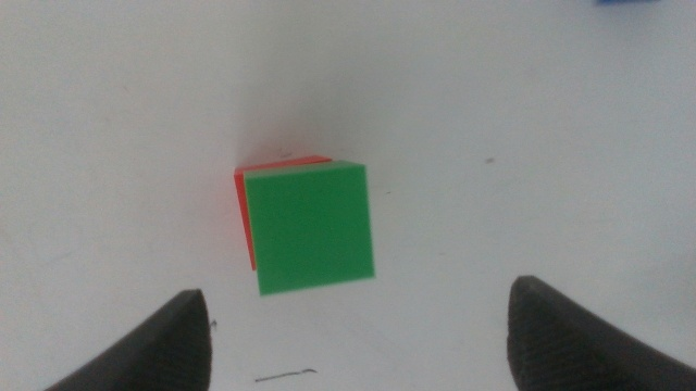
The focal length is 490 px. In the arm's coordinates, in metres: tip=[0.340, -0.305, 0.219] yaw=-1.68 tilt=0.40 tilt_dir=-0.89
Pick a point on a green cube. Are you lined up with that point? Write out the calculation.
Green cube: pixel (311, 226)
Where the gripper would land: (309, 265)
Offset right in the image ≈ 0.000 m
Offset up in the image ≈ 0.014 m
Image right, in the arm's axes = (cos(yaw), sin(yaw)) = (cos(-1.68), sin(-1.68)) = (-0.109, -0.994)
Image up, in the arm's axes = (-sin(yaw), cos(yaw)) = (0.994, -0.109)
Move = offset right × image right + offset up × image up = 0.000 × (-0.109, -0.994) + 0.014 × (0.994, -0.109) = (0.014, -0.002) m
New position = tip + move = (0.340, -0.305) + (0.014, -0.002) = (0.354, -0.307) m
Distance to move = √(0.014² + (-0.002)²) = 0.014 m
Lined up (within 0.02 m)? 0.014 < 0.02, so yes
